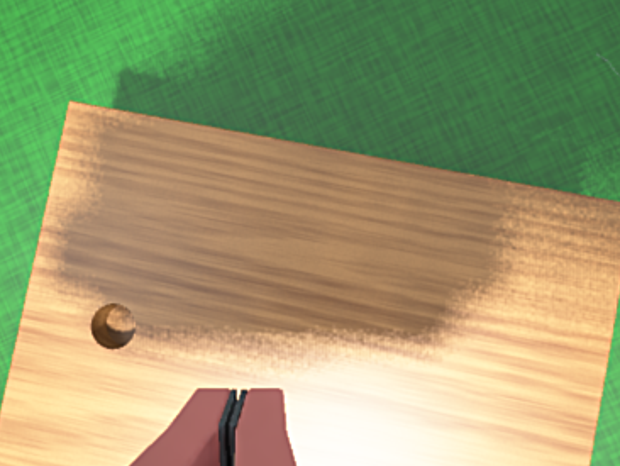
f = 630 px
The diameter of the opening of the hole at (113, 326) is 15 mm.
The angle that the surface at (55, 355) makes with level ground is 0°.
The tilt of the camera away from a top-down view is 6°.
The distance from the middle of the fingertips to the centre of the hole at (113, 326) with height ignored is 58 mm.
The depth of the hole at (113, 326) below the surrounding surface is 14 mm.
